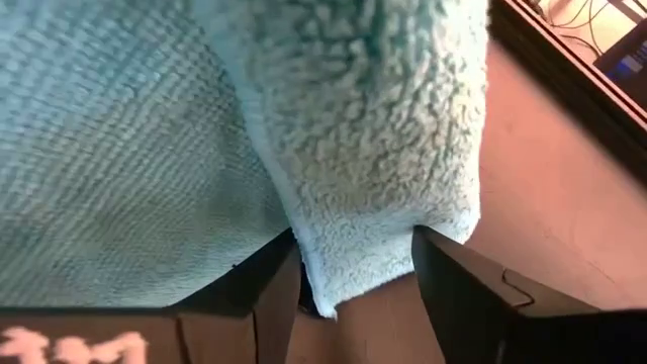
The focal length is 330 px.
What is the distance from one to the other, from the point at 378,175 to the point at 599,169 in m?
0.232

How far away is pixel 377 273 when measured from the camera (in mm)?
129

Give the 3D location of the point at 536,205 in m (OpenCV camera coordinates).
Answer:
(0.130, 0.013, 0.201)

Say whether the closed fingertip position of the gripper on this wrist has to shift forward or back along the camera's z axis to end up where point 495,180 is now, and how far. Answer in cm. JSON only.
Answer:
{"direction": "forward", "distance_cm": 9.3}

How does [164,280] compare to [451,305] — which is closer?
[451,305]

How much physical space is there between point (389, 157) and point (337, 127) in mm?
18

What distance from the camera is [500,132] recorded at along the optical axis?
0.225 m

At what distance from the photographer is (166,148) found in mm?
83

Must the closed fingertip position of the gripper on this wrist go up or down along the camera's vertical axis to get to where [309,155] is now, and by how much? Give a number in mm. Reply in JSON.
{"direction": "up", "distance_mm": 26}

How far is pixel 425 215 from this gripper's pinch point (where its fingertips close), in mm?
24

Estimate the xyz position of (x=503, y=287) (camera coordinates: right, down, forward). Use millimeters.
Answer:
(35, 20, 64)

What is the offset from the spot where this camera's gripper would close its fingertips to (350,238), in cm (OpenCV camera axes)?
(-0.2, -0.1, -0.1)

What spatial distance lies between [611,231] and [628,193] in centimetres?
4.5

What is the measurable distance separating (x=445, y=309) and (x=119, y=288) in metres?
0.105

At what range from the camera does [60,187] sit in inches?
3.17

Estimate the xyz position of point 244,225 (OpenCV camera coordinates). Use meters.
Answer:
(-0.028, 0.014, 0.112)

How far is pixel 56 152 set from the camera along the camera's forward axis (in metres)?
0.075

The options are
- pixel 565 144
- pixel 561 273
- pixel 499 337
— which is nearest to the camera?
pixel 499 337

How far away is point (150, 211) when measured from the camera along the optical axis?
0.095 metres

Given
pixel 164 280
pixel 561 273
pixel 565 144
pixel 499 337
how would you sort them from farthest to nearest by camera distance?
pixel 565 144 > pixel 561 273 > pixel 164 280 > pixel 499 337

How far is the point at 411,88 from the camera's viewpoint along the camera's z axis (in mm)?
79

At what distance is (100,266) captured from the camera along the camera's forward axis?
102 mm

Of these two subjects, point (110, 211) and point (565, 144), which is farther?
point (565, 144)

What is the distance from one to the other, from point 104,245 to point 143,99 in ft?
0.163

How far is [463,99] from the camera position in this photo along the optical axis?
87 millimetres

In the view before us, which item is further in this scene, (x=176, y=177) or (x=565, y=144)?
(x=565, y=144)

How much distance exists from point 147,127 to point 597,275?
23.6 cm
